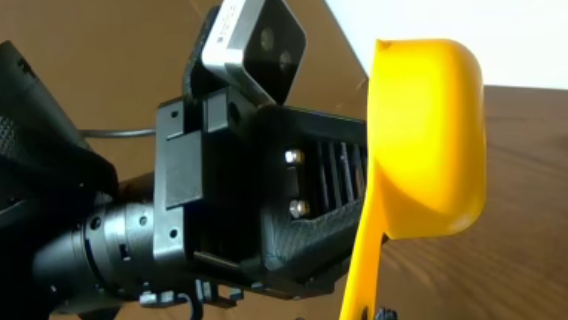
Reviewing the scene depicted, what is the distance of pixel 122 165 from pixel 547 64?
682mm

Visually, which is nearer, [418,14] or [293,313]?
[293,313]

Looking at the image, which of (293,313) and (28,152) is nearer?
(28,152)

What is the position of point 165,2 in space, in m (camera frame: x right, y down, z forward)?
(-0.194, -0.262, 0.844)

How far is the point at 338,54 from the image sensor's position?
1.006 m

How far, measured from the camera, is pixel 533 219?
0.508 metres

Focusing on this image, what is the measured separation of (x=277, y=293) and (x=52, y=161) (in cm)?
10.7

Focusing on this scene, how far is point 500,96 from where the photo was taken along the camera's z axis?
718 mm

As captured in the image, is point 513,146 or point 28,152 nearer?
point 28,152

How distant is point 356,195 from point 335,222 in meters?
0.023

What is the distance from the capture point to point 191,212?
0.163 m

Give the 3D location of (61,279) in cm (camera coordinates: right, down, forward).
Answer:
(-9.6, 5.2, 21.4)

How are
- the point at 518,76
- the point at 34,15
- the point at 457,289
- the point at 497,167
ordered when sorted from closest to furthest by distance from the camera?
1. the point at 457,289
2. the point at 497,167
3. the point at 518,76
4. the point at 34,15

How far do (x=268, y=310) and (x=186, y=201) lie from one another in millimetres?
524

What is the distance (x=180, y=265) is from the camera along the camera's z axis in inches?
6.19

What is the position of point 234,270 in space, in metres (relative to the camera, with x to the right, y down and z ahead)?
(-0.018, 0.040, 0.176)

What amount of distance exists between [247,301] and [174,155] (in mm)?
557

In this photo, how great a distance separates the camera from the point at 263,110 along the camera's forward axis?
0.626ft

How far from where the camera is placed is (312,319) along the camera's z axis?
58.8cm

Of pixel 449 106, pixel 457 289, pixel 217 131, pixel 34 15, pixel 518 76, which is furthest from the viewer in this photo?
pixel 34 15

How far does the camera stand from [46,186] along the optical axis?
206 mm

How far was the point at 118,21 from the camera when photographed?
81.6 cm

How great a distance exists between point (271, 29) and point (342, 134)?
0.069m
